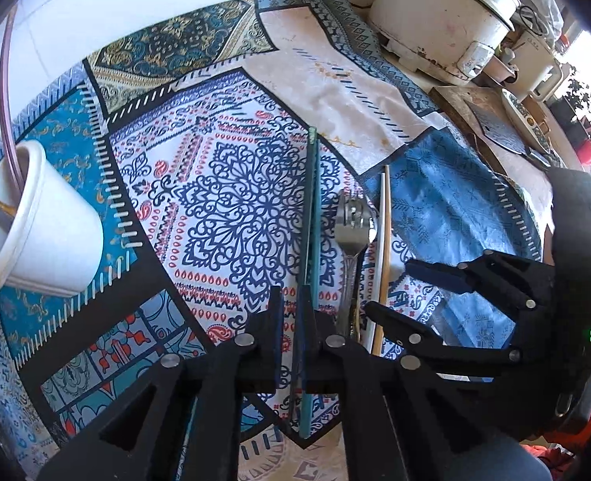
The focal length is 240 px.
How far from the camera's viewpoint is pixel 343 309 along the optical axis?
166 mm

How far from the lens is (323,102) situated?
22.8 centimetres

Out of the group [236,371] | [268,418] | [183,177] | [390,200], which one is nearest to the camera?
[236,371]

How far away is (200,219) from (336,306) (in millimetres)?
117

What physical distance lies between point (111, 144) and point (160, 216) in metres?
0.110

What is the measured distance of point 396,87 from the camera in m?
0.257

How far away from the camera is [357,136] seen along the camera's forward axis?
8.72 inches

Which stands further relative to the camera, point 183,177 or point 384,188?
point 384,188

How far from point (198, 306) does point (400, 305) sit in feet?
0.499

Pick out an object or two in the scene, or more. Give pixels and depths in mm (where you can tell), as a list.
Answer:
- tabletop (356, 98): 247 mm
- white cup (38, 223)
- fork (349, 230): 166 mm
- green sticks (311, 216): 178 mm
- cooker (438, 23)

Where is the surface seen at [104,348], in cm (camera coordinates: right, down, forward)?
(-14.1, 8.2, 12.3)

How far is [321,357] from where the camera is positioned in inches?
3.00

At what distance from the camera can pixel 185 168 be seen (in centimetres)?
17.8

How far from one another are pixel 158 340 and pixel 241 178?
0.453 feet

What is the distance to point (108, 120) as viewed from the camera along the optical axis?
0.587 ft

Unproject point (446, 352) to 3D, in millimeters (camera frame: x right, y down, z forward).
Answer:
(77, 58, 96)

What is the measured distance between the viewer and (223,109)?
205 millimetres

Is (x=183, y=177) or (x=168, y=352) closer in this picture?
(x=168, y=352)
